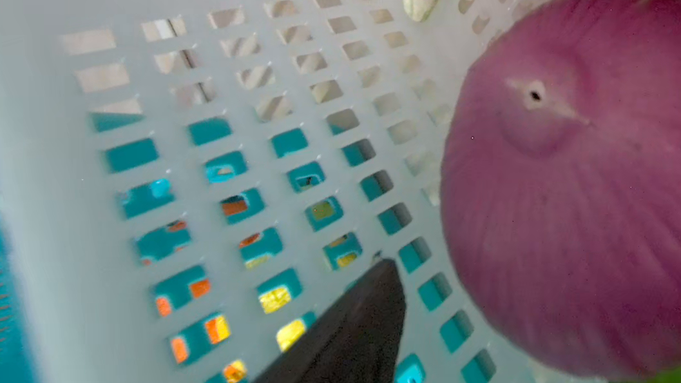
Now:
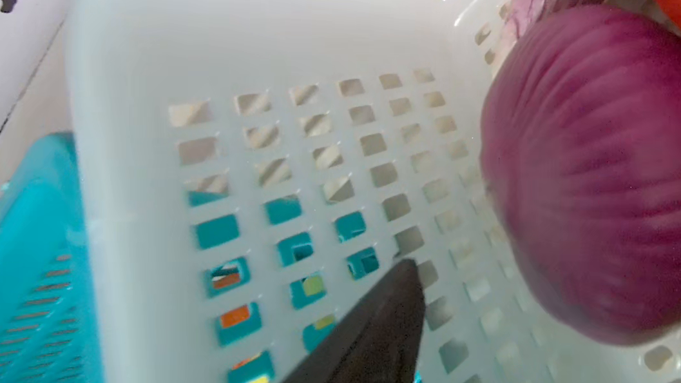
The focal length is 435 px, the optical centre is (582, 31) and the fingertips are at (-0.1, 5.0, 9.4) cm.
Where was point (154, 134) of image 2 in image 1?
[49, 74]
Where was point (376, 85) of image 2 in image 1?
[311, 5]
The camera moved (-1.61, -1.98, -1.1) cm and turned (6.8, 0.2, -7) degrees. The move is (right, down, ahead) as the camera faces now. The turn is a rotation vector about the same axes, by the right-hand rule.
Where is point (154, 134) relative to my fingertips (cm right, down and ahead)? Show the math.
In image 1: (49, 74)
Lens distortion: small
With the camera's turn undone = (49, 74) rotated by (-6.8, -0.2, 7) degrees = (35, 60)
Shift in x = 35 - 154 = -119 px
Pixels from centre = 35 - 582 = -547 px
Depth = (focal length * move right - pixels from centre * move ahead) / shift = (435 * (-1.61) - (-547) * (-1.1)) / (-119) = (-700.35 - 601.7) / (-119) = -1302.05 / (-119) = 10.9 cm
Right of the camera ≈ -10.7 cm
Down from the camera ≈ 2.4 cm
Offset = (right, down, depth) - fingertips = (-10.7, 2.4, 10.9) - (-0.1, 5.0, 9.4) = (-10.6, -2.6, 1.5) cm
Between the fingers? no
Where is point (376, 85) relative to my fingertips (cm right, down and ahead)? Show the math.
In image 1: (311, 5)
Lens distortion: small
With the camera's turn undone = (311, 5) rotated by (-6.8, -0.2, 7) degrees = (312, 24)
Shift in x = 312 - 376 = -64 px
Pixels from centre = 312 - 582 = -270 px
Depth = (focal length * move right - pixels from centre * move ahead) / shift = (435 * (-1.61) - (-270) * (-1.1)) / (-64) = (-700.35 - 297) / (-64) = -997.35 / (-64) = 15.6 cm
Right of the camera = (x - centre x) * depth / focal length = (376 - 582) * 15.6 / 435 = -7.4 cm
Down from the camera = (y - centre y) * depth / focal length = (85 - 31) * 15.6 / 435 = 1.9 cm
Offset = (right, down, depth) - fingertips = (-7.4, 1.9, 15.6) - (-0.1, 5.0, 9.4) = (-7.3, -3.1, 6.2) cm
Between the fingers? no
